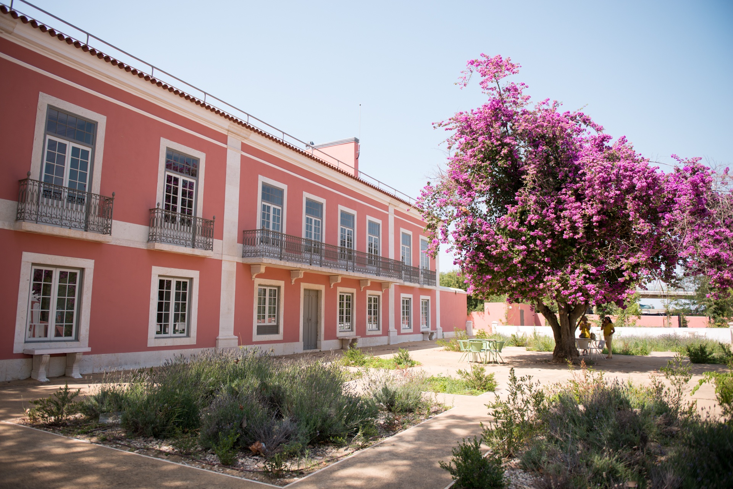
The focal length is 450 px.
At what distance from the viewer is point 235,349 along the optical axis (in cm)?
1348

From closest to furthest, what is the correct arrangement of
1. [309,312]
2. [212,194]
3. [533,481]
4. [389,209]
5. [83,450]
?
1. [533,481]
2. [83,450]
3. [212,194]
4. [309,312]
5. [389,209]

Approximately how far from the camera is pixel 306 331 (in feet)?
58.7

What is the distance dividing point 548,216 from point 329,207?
9856 millimetres

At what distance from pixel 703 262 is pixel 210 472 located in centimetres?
1127

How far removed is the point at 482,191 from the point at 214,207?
8104mm

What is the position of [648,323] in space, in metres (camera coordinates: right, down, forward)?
(23.58, 6.59, 38.03)

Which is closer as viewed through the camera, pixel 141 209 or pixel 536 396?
pixel 536 396

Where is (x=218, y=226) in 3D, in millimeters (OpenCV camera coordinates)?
(-4583, -566, 14031)

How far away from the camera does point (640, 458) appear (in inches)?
166

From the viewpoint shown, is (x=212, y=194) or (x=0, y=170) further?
(x=212, y=194)

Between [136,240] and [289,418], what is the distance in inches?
334

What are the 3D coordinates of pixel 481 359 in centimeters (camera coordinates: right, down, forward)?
(386, 383, 1517)

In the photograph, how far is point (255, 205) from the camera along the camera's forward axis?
51.0 ft

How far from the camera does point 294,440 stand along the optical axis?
4.84 meters

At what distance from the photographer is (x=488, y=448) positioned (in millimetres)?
5027

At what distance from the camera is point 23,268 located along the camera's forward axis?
9.52m

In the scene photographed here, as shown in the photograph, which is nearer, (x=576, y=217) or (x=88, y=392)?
(x=88, y=392)

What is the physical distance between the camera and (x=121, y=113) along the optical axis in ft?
38.2

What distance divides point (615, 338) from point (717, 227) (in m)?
13.9

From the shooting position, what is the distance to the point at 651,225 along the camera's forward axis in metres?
11.0

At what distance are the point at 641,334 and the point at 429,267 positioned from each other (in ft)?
40.7

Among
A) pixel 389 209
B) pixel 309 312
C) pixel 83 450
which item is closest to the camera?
pixel 83 450
